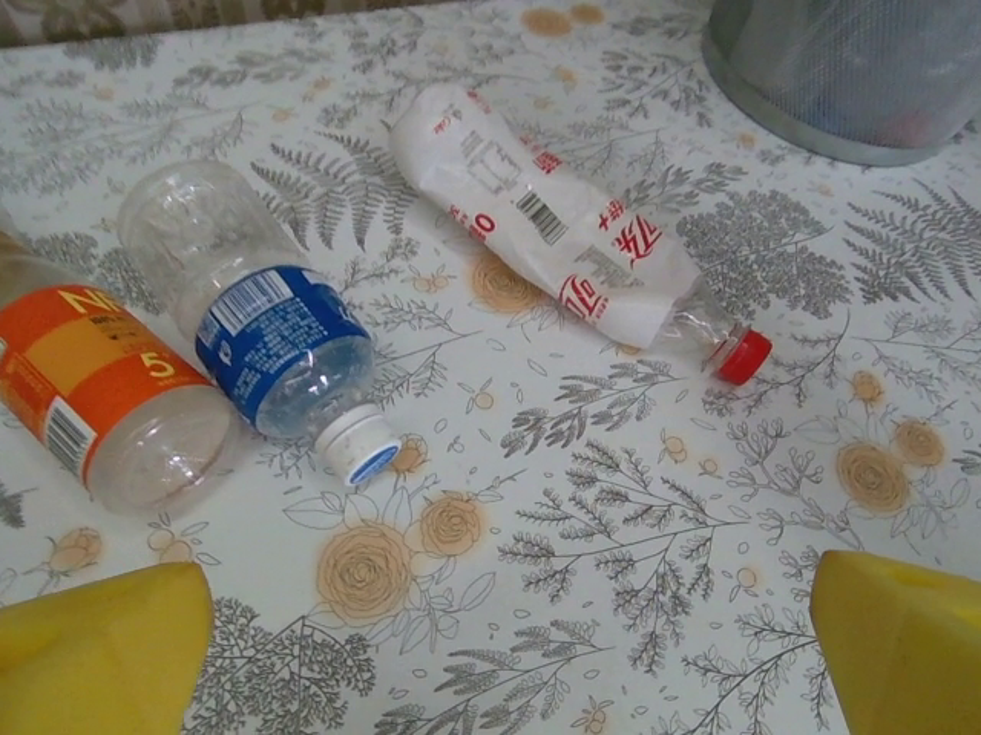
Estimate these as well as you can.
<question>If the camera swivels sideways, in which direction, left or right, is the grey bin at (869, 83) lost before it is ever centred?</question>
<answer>left</answer>
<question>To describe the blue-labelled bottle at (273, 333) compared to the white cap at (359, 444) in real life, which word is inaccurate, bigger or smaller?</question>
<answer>smaller</answer>
